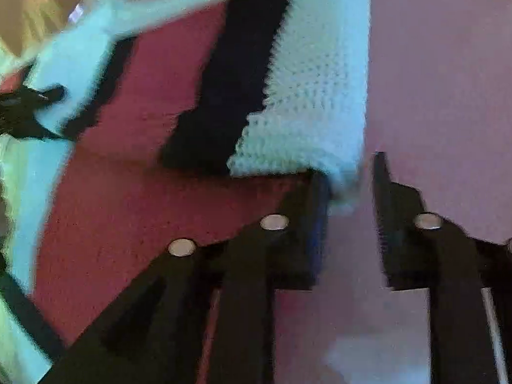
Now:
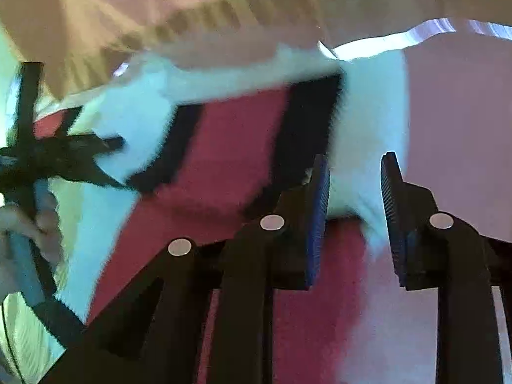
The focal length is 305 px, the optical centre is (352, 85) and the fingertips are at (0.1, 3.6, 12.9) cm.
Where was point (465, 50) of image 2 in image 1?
out of view
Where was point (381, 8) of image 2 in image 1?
out of view
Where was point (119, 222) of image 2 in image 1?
[53, 178]
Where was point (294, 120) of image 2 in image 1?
[230, 44]
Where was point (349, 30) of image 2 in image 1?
out of view
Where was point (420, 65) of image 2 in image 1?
out of view
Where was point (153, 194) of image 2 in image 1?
[87, 143]
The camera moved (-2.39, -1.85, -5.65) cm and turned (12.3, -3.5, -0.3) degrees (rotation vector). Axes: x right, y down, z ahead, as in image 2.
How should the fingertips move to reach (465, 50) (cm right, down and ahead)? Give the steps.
Match in image 1: out of view, so can't triangulate
Estimated depth: about 32.0 cm
Right of the camera: about 12.6 cm
Down from the camera: about -4.0 cm
From the fingertips = (right, down, depth) - fingertips = (12.6, -4.0, 32.0) - (0.1, 3.6, 12.9) = (12.5, -7.6, 19.1) cm
Would the fingertips close on that exact spot? no
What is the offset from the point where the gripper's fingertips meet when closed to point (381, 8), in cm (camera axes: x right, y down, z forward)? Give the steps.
Match in image 1: out of view, so can't triangulate
Estimated depth: about 35.2 cm
Right of the camera: about 3.4 cm
Down from the camera: about -9.2 cm
From the fingertips = (right, down, depth) - fingertips = (3.4, -9.2, 35.2) - (0.1, 3.6, 12.9) = (3.3, -12.8, 22.3) cm
Would the fingertips close on that exact spot? no
